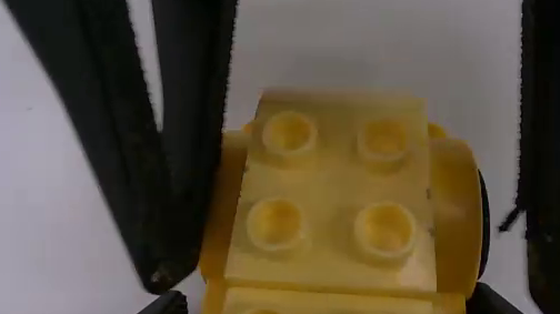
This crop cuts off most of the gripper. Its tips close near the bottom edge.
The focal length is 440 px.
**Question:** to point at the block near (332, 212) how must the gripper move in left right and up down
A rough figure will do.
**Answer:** 0 centimeters right, 3 centimeters up

